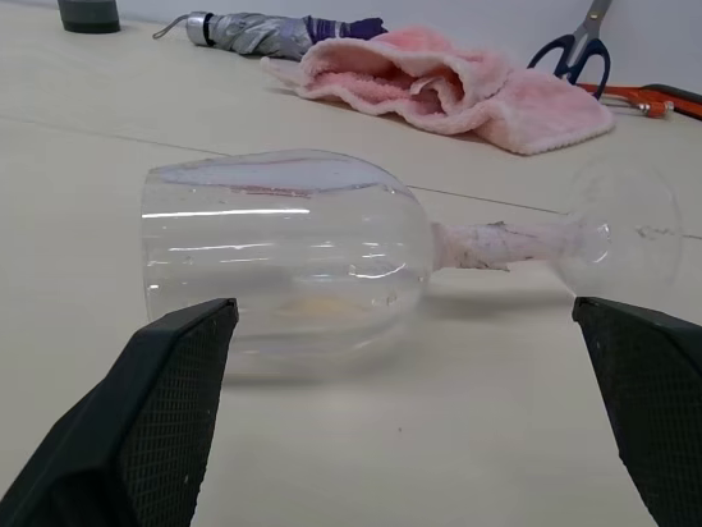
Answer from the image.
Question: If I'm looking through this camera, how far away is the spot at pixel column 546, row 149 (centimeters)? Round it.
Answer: Close to 40 centimeters.

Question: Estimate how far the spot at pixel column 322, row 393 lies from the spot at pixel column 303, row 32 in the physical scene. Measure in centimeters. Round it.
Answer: It comes to 50 centimeters.

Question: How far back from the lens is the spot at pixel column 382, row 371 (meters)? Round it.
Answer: 0.17 meters, roughly.

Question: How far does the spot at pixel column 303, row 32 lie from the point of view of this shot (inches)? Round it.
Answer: Close to 22 inches.

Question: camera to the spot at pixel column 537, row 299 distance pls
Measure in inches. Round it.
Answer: Close to 8 inches.

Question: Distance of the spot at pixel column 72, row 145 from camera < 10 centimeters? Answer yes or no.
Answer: No.

